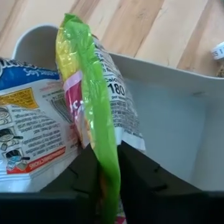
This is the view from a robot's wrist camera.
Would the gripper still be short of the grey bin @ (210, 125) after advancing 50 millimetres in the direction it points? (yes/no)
yes
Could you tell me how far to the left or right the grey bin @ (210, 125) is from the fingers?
right 12.1 centimetres
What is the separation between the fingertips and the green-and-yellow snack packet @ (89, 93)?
3.9 centimetres
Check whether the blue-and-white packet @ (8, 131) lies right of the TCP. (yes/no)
no
